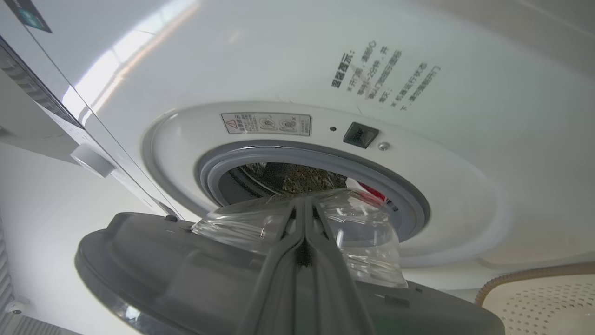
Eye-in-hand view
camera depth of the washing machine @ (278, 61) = 5 in
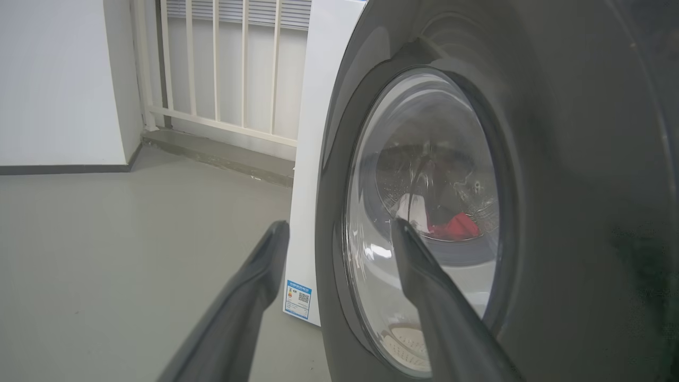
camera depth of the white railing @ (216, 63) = 48 in
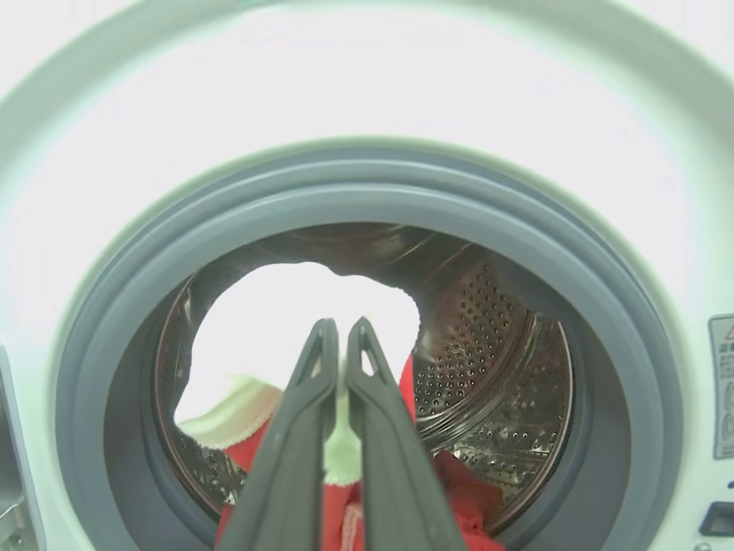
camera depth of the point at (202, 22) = 6 in
